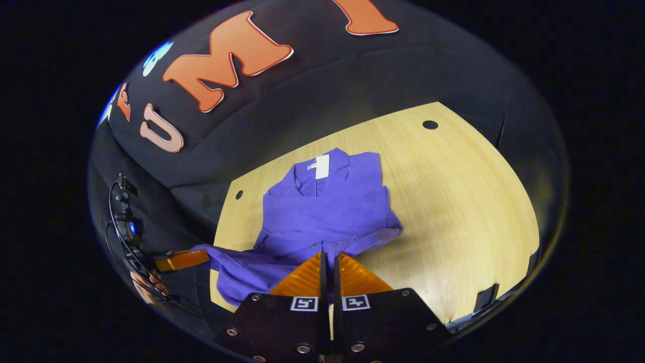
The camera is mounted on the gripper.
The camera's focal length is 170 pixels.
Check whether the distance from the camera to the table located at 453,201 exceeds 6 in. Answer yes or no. Yes.
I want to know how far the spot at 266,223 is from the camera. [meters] Looks like 0.442 m.
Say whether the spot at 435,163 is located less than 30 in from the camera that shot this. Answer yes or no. Yes.
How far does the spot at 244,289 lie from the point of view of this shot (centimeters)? Somewhere near 18.4 cm.
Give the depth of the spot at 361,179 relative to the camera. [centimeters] Looks like 40.9 cm.
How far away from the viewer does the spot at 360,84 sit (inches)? About 15.9 in from the camera.
